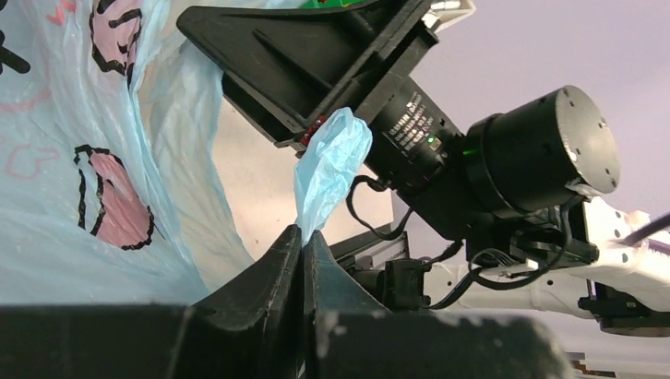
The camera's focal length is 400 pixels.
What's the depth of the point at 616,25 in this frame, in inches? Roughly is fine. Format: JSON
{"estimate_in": 28}
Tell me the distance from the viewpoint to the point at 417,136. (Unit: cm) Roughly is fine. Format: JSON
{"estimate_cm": 22}
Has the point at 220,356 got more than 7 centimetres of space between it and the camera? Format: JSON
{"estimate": false}
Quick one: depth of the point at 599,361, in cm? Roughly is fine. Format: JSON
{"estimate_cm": 79}
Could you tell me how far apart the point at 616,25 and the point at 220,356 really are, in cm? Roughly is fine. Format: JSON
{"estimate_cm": 89}
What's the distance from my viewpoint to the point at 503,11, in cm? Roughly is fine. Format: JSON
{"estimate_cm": 79}
